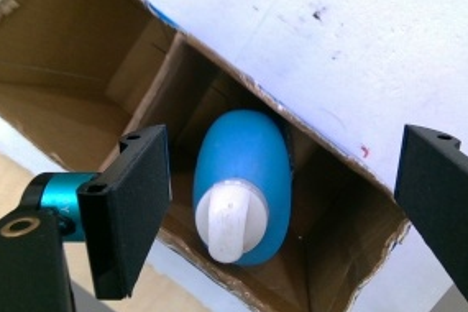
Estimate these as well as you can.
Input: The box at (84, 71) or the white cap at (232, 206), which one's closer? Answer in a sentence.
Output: It's the white cap.
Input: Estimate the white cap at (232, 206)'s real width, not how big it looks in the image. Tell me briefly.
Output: Probably around 3.2 cm.
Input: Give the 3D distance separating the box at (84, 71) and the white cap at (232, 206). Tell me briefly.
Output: Roughly 22.1 cm.
